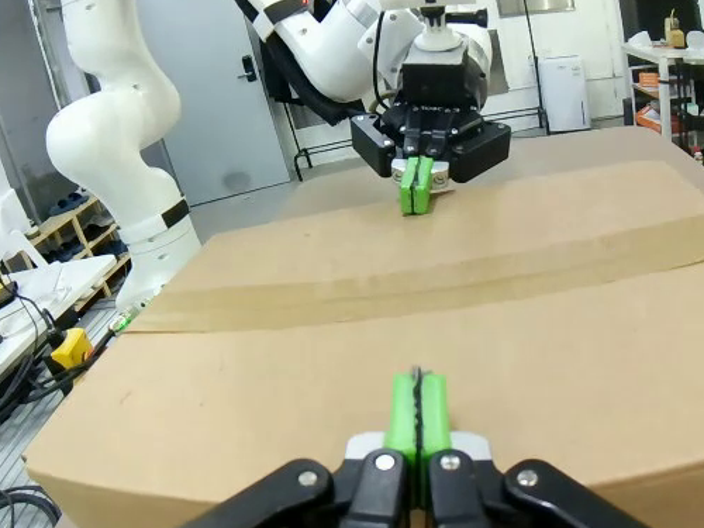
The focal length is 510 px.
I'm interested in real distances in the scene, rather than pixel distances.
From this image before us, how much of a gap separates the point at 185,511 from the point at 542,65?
388.4 cm

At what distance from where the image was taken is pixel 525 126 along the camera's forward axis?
12.465ft

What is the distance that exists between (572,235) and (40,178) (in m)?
3.567

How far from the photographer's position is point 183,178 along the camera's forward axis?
429.3cm

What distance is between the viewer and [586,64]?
3.520 metres

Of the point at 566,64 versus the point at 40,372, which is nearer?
the point at 40,372

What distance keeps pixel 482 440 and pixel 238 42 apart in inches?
158.25

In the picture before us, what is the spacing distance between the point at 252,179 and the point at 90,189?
365.5 cm

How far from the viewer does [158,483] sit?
0.153 meters

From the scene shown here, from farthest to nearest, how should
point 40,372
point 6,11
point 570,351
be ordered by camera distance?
point 6,11 > point 40,372 > point 570,351

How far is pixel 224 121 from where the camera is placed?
3959 millimetres

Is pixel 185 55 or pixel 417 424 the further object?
pixel 185 55

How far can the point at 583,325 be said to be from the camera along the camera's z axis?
0.551ft

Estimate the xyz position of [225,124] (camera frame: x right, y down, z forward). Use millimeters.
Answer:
(-1051, -1143, 3974)

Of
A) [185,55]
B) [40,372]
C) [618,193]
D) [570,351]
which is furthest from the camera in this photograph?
[185,55]

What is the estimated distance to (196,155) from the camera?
4.159 metres

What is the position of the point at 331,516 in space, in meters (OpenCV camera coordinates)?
(-0.005, 0.054, 0.099)

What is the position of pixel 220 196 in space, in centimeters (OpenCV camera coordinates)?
(-116.6, -59.2, 432.8)

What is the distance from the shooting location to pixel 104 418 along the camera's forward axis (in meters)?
0.191

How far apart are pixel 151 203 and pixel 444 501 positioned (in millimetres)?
677

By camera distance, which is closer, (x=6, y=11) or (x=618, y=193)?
(x=618, y=193)

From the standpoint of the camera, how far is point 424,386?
136 millimetres

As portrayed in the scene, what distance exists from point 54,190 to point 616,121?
431.7 centimetres
